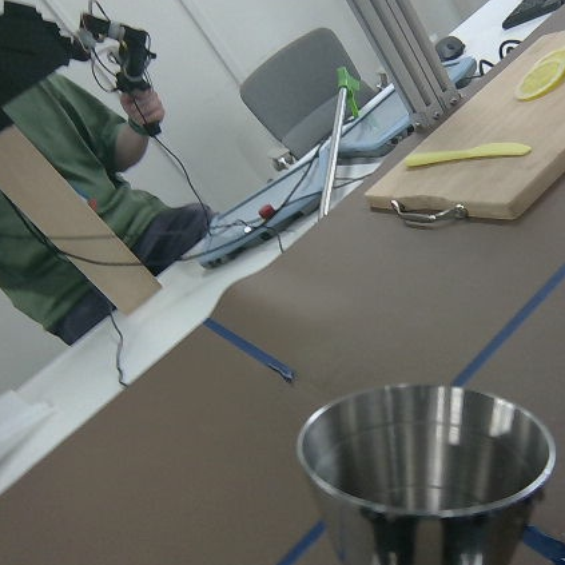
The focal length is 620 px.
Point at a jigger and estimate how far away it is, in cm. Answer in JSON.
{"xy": [425, 474], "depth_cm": 18.8}
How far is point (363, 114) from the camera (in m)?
1.339
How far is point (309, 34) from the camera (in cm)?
229.6
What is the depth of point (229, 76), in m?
2.543
